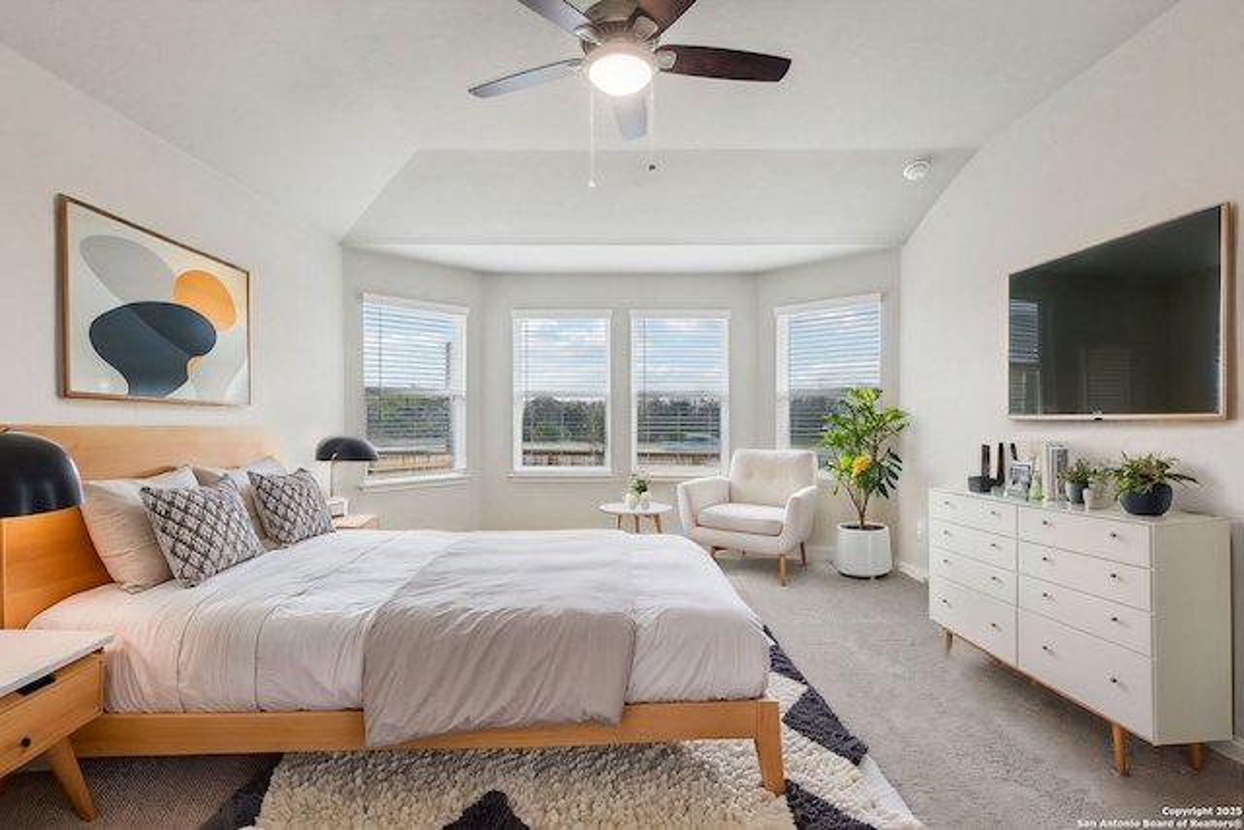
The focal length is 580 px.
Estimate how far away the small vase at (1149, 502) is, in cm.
210.2
